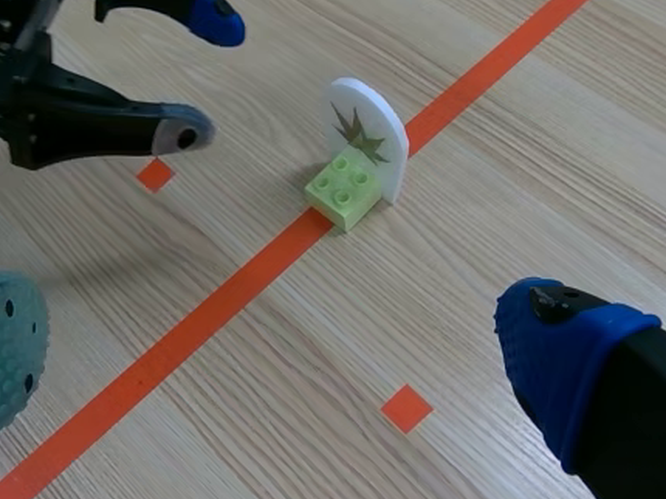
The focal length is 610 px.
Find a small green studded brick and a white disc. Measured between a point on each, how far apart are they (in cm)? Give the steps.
Small green studded brick: at (344, 192), depth ≈ 35.0 cm
White disc: at (358, 117), depth ≈ 31.7 cm
Difference in the image plane ≈ 3.6 cm
Depth difference = 35.0 − 31.7 = 3.3 cm
Total distance = √(difference in the image plane² + depth difference²) = √(3.6² + 3.3²) = 4.9 cm
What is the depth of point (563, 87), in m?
0.40
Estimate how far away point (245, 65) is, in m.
0.43
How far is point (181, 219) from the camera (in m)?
0.38
